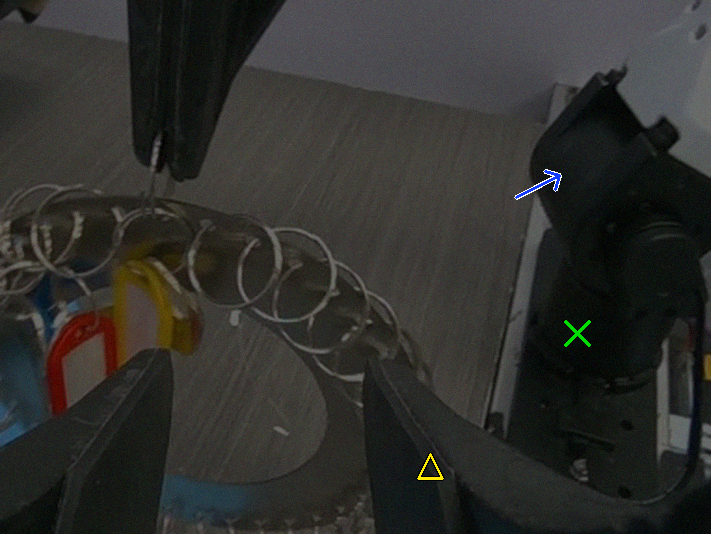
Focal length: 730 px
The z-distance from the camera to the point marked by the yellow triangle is 9.0 centimeters.
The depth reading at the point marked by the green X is 38.3 centimeters.
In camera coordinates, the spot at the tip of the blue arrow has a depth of 34.4 centimeters.
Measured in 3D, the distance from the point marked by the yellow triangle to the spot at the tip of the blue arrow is 27.6 centimeters.
